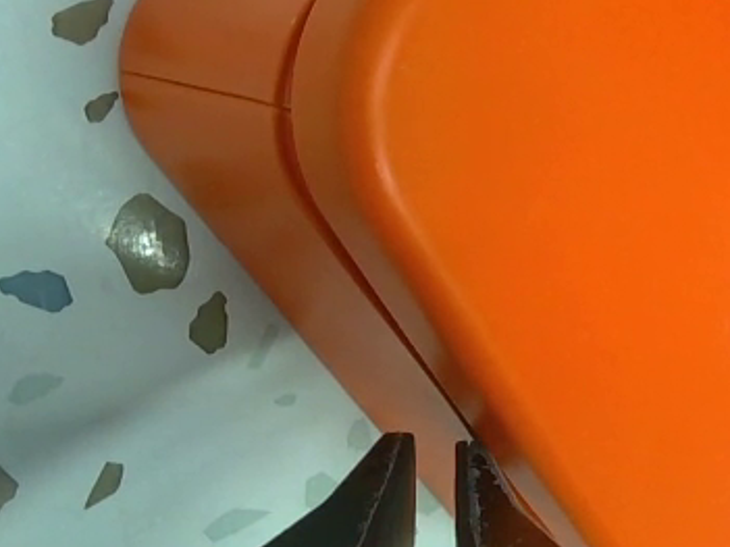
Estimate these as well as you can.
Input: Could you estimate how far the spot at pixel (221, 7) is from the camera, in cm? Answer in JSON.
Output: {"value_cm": 11.6}
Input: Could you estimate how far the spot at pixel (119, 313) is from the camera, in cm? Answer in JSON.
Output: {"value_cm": 15.6}
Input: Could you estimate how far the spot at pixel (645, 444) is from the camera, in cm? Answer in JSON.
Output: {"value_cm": 14.0}
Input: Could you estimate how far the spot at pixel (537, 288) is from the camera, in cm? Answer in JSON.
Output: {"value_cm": 11.5}
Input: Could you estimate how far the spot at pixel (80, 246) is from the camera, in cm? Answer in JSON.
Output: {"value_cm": 14.9}
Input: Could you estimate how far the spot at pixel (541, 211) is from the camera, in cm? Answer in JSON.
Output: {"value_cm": 11.2}
